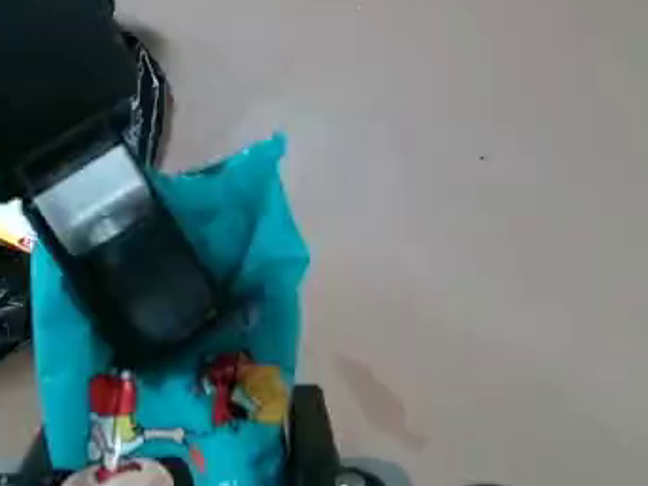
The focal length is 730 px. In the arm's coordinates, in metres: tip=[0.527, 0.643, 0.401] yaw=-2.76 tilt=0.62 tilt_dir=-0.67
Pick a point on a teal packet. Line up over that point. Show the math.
Teal packet: at (169, 452)
Spot straight below the gripper: (196, 414)
Error right in the picture ≈ 0.005 m, after correcting for the viewing angle (in raw pixels, the point is left of the landing spot)
Error up in the picture ≈ -0.009 m
Picture right, in the arm's axes = (cos(yaw), sin(yaw)) = (cos(-2.76), sin(-2.76)) = (-0.928, -0.372)
Picture up, in the arm's axes = (-sin(yaw), cos(yaw)) = (0.372, -0.928)
Move = error right · picture right + error up · picture up = 0.005 · (-0.928, -0.372) + (-0.009) · (0.372, -0.928) = (-0.008, 0.006) m
Target = tip + move = (0.527, 0.643) + (-0.008, 0.006) = (0.519, 0.649) m
Length of the move = √((-0.008)² + 0.006²) = 0.010 m
Lined up before the move (within 0.02 m)? 0.010 < 0.02, so yes
